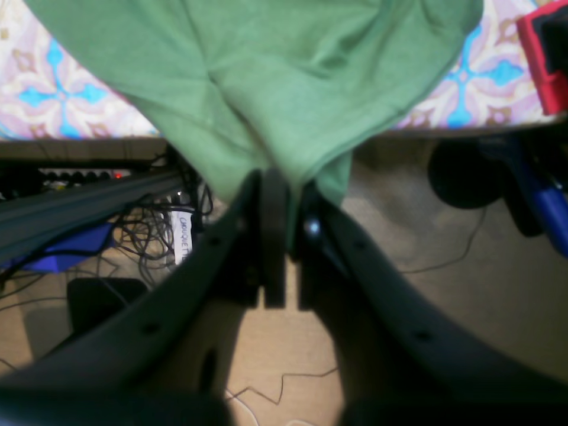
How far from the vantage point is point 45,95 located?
215mm

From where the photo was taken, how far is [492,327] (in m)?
1.004

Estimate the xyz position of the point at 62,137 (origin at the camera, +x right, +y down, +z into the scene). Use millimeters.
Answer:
(-152, -52, 221)

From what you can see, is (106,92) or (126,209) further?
(126,209)

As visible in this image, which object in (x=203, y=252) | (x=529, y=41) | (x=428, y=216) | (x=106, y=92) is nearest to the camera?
(x=203, y=252)

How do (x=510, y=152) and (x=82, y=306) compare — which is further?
(x=82, y=306)

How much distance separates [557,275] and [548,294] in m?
0.065

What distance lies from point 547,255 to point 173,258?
1.139 meters

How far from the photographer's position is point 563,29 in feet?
0.519

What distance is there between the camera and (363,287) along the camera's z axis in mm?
67

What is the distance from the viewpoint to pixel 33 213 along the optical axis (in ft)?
1.403

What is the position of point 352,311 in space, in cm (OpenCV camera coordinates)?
(1.6, 2.2, 7.3)

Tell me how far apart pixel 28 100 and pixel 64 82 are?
0.030m

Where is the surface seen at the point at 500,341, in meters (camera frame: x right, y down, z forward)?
(0.681, 0.402, 1.011)

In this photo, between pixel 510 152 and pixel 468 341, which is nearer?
pixel 468 341

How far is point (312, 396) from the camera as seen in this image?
118.6 centimetres

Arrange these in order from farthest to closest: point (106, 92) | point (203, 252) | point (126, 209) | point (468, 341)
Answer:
point (126, 209) → point (106, 92) → point (203, 252) → point (468, 341)

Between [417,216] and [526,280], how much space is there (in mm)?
384

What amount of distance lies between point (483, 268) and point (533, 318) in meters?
0.232

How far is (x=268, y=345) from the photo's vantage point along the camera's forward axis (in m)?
1.172

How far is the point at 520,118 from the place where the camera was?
0.186 m

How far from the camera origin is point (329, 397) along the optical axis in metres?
1.179

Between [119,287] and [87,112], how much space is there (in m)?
1.054
